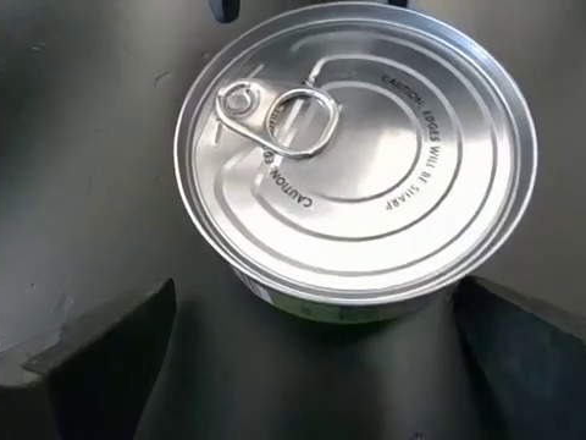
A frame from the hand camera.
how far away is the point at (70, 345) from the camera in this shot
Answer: 6.5 centimeters.
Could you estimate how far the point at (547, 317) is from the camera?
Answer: 7.9 centimeters.
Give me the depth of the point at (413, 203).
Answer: 8.4 centimeters.
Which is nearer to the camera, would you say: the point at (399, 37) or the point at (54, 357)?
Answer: The point at (54, 357).
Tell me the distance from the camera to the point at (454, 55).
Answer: 9.4 centimeters.
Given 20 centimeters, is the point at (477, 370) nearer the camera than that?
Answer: Yes.
